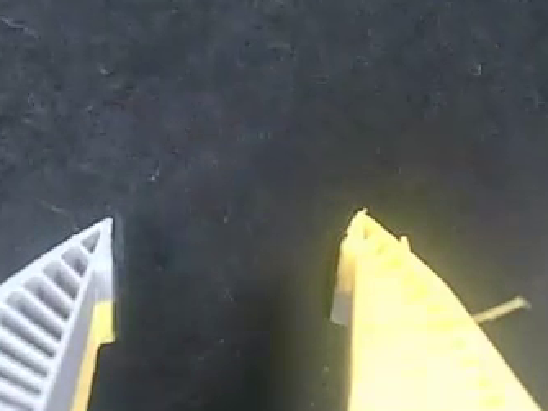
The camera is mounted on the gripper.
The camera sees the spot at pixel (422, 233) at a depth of 6.6 inches.
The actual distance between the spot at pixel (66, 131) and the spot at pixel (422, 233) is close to 3.2 inches.
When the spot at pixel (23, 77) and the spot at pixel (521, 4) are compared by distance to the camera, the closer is the spot at pixel (23, 77).
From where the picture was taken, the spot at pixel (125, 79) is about 5.5 inches away.
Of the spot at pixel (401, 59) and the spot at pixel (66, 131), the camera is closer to the spot at pixel (66, 131).
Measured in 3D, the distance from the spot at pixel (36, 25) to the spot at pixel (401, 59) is 3.0 inches.
